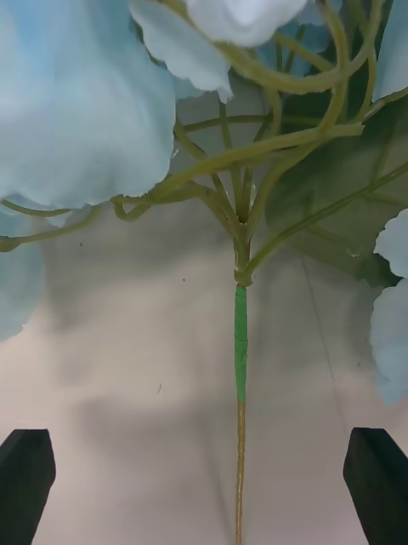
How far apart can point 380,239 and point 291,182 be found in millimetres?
31

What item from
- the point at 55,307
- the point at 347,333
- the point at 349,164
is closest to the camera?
the point at 349,164

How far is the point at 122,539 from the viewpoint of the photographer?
14.5 centimetres

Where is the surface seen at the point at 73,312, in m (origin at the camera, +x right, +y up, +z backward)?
(-0.045, -0.014, -0.116)

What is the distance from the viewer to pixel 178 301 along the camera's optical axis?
0.398 feet

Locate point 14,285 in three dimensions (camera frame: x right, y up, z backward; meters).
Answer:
(-0.063, -0.004, -0.110)

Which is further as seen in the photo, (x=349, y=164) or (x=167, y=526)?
(x=167, y=526)

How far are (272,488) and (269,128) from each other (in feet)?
0.501

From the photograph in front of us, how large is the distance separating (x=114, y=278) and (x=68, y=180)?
2.85 inches

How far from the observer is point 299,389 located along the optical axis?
140mm

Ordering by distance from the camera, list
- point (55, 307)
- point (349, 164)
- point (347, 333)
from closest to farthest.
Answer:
point (349, 164) → point (55, 307) → point (347, 333)

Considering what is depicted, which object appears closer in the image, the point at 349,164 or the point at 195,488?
the point at 349,164

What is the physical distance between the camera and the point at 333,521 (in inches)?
6.44

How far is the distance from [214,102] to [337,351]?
10.6cm

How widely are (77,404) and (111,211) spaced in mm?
74

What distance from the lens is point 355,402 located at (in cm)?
14.7

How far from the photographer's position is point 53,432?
0.415 ft

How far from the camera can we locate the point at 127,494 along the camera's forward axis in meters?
0.139

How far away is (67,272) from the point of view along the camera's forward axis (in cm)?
11.2

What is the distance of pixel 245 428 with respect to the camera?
141 mm

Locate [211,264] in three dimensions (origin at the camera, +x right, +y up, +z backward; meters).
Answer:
(0.003, 0.003, -0.120)

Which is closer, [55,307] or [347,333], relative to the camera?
[55,307]

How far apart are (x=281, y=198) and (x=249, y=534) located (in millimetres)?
157
